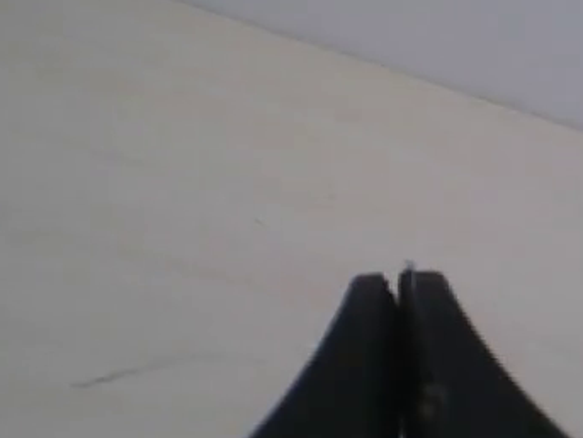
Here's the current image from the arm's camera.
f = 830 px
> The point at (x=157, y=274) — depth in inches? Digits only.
16
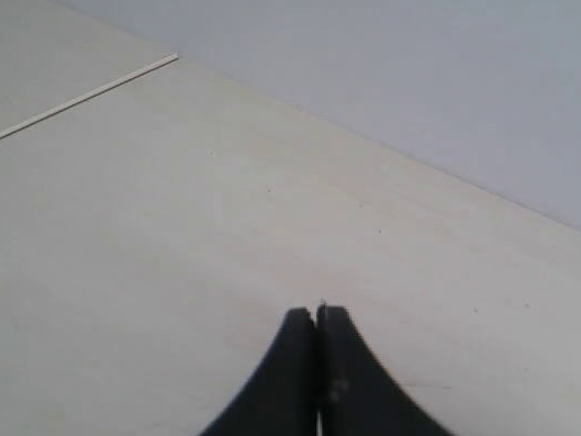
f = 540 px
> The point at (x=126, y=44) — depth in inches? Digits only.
27
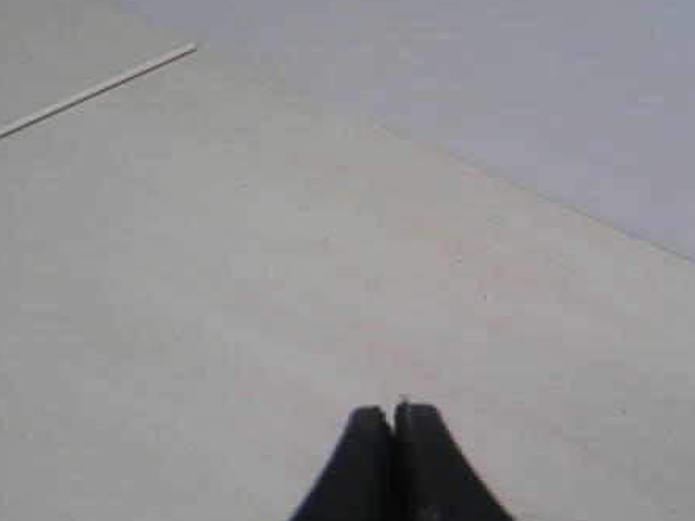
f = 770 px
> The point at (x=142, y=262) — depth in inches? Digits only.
17
